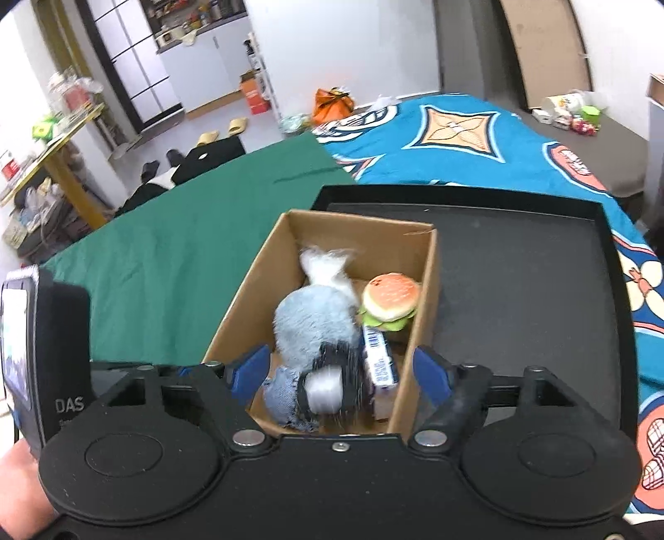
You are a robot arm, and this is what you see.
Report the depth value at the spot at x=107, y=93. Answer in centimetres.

196.8 centimeters.

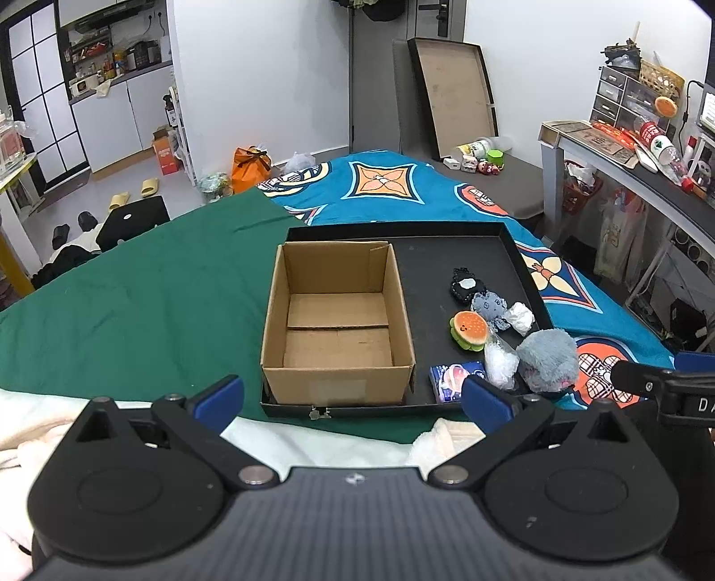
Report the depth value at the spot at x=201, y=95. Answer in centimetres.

126.0 centimeters.

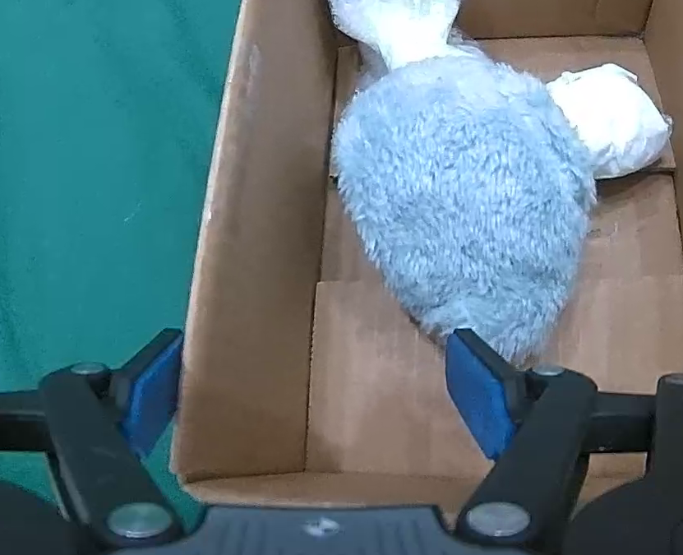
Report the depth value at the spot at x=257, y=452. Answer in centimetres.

17.1 centimeters.

